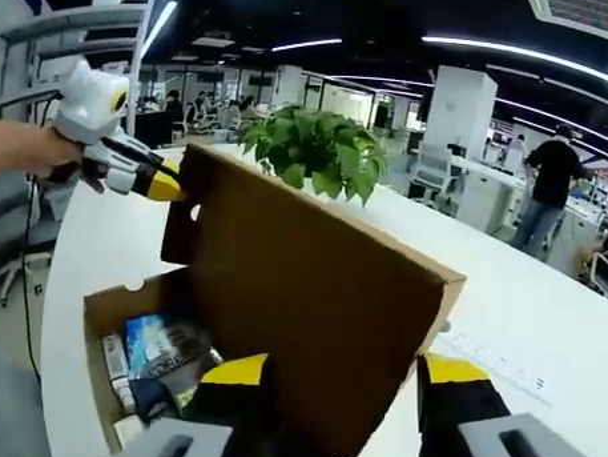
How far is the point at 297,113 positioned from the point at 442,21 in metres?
3.906

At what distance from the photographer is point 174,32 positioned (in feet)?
14.609

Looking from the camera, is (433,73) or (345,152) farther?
(433,73)

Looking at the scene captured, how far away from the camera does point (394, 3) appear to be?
2.705 metres

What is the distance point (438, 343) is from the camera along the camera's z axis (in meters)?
0.377

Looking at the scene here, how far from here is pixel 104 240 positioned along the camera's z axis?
539 millimetres

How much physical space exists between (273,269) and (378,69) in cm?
655.6

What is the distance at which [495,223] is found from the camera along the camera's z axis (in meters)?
2.698

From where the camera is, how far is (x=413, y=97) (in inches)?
210.54

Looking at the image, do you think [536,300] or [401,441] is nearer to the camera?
[401,441]

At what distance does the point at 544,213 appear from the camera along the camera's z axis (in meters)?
1.861

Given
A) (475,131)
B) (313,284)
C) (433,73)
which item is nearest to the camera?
(313,284)

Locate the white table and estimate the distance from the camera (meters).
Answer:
(555, 320), 0.408 meters

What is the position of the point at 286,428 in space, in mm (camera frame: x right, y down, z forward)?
(-21, 171, 197)

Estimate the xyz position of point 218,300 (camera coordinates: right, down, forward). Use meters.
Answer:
(-0.090, 0.073, 0.275)

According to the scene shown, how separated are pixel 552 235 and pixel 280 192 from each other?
2993 millimetres

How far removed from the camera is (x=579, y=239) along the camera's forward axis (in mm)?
1669

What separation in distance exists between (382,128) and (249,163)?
5120 mm
